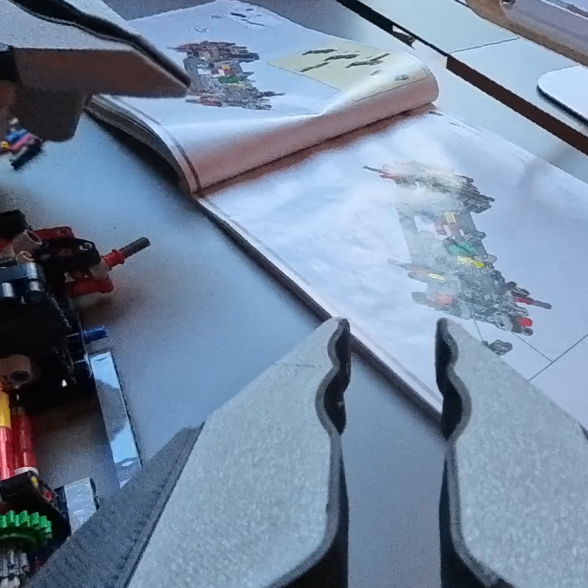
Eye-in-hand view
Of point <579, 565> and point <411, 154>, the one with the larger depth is point <411, 154>.
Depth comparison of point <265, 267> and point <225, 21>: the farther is point <225, 21>.
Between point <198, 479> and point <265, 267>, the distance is 200 millimeters.
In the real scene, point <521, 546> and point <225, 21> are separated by 529 millimeters, point to point.
